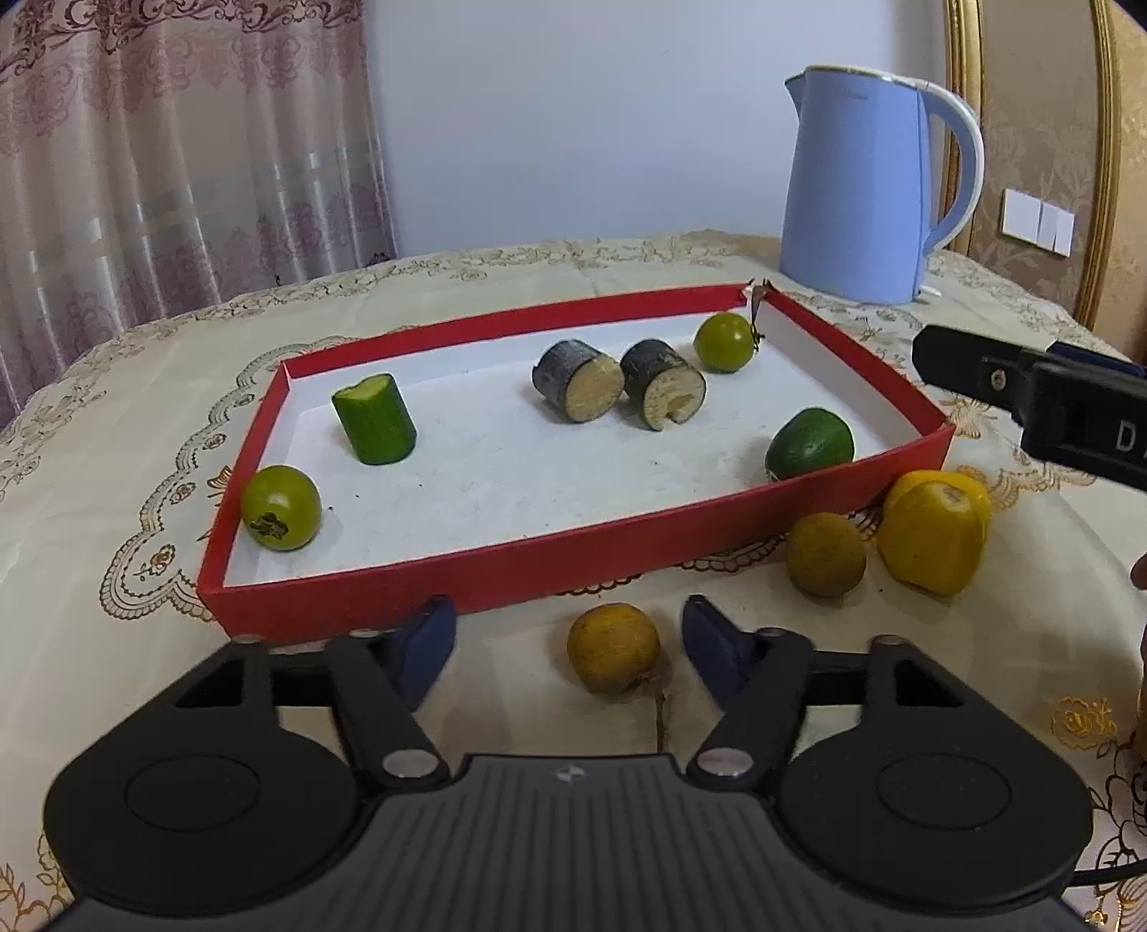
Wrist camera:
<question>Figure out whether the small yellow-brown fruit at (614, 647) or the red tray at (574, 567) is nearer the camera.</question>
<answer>small yellow-brown fruit</answer>
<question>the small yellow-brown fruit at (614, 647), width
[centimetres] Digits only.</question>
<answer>2.8</answer>
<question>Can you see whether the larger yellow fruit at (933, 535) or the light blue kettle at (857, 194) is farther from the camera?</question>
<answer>light blue kettle</answer>
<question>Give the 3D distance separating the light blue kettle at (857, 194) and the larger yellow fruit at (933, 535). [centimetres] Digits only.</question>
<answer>38.0</answer>
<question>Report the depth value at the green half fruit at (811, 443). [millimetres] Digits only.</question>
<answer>206</answer>
